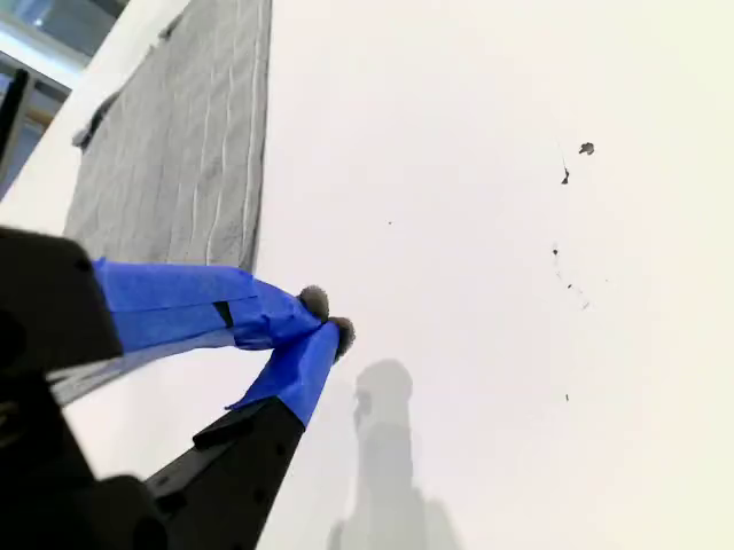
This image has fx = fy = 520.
Q1. Could you estimate how far pixel (504, 368) is from the camera?
A1. About 131 mm.

Q2. Locate the towel with one point.
A2. (185, 150)

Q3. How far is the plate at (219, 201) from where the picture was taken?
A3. I can't tell, because I don't see any plate.

